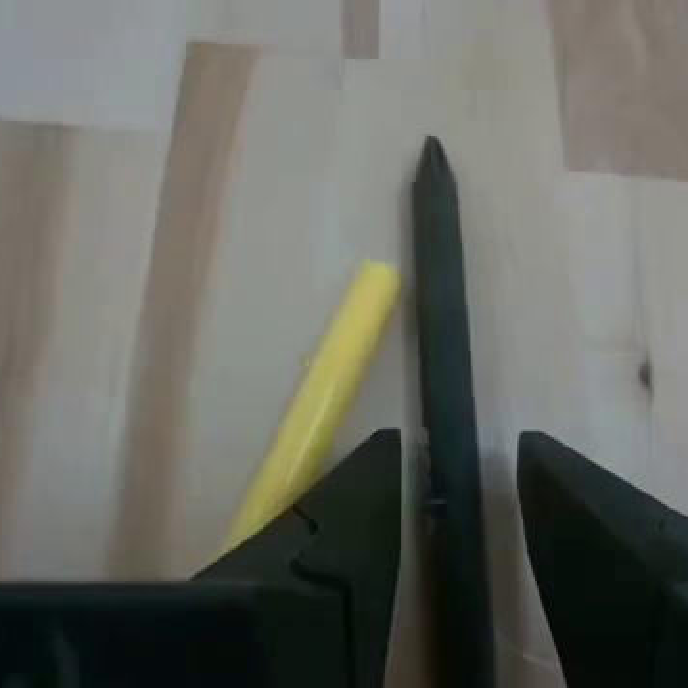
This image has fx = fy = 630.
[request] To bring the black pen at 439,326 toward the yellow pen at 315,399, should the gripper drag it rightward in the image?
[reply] No.
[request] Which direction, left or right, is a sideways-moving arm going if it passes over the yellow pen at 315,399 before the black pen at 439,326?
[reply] Right.
